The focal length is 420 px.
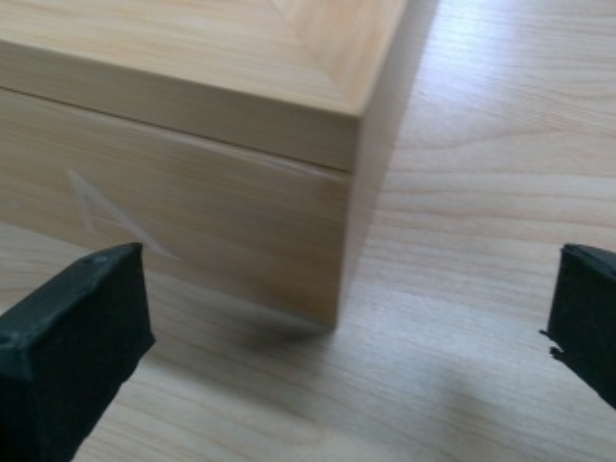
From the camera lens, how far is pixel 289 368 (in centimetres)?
12.3

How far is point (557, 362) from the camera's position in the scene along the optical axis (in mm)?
121

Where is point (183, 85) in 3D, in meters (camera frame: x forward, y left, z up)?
(0.073, 0.022, 0.025)

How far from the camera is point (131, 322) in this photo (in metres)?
0.08

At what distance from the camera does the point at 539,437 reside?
11.1cm

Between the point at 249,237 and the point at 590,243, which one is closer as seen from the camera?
the point at 249,237

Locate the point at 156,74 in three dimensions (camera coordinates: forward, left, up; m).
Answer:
(0.073, 0.026, 0.027)

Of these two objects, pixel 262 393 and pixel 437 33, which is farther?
pixel 437 33

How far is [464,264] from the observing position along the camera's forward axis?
0.453 feet

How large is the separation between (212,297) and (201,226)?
0.117ft

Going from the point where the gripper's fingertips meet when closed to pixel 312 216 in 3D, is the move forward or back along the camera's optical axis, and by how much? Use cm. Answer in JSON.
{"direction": "back", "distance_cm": 2.3}

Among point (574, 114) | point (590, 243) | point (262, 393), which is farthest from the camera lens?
point (574, 114)

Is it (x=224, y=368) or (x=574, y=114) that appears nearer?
(x=224, y=368)

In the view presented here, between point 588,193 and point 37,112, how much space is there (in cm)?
17.3

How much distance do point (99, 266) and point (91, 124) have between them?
0.04 metres

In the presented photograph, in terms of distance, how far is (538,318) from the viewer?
0.13m

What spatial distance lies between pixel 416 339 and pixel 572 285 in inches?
2.16

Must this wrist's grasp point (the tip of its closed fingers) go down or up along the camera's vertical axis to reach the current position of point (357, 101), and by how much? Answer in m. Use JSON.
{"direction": "up", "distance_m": 0.028}

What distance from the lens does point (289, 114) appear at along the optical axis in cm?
7.0

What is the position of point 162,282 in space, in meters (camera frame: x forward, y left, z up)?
(0.139, 0.048, -0.017)

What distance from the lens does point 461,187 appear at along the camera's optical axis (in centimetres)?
15.4

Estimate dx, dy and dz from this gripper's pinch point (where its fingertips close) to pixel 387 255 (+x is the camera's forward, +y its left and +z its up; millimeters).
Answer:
(29, -17, -2)

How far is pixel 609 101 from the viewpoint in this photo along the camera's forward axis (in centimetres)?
17.4

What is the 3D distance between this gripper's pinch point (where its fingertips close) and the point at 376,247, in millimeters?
33

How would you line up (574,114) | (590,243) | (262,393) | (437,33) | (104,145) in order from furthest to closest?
(437,33), (574,114), (590,243), (262,393), (104,145)

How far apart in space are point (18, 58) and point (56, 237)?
0.266 ft

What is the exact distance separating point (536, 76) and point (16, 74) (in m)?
0.19
